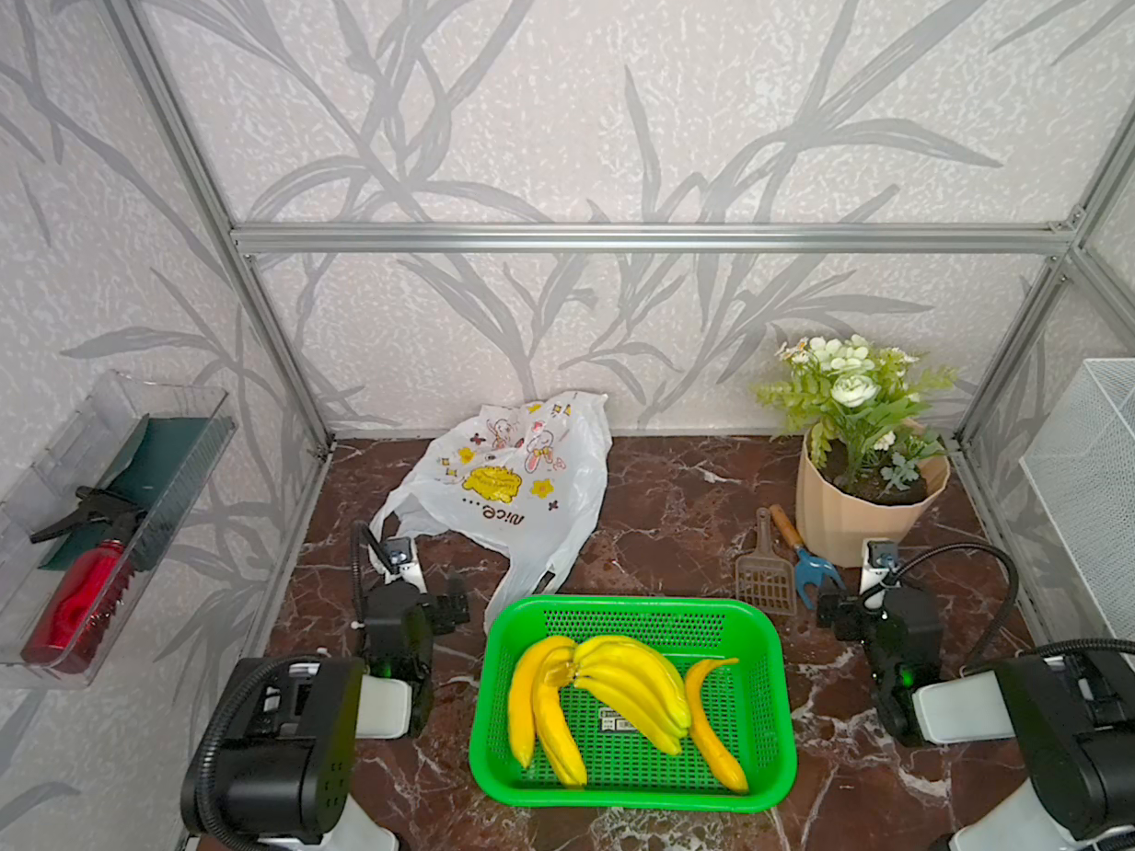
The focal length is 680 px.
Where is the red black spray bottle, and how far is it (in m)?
(70, 627), 0.570 m
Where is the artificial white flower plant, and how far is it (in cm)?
(856, 400), 86.0 cm
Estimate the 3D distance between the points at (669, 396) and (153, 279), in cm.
77.3
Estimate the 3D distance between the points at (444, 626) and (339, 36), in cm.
71.7
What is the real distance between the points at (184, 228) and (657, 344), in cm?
68.8
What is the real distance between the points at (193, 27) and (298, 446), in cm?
63.6
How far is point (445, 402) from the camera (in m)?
1.217
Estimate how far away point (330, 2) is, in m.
0.762
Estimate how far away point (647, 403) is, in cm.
122.4
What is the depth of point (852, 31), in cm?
78.9
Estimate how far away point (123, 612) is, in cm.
63.1
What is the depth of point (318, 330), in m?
1.095
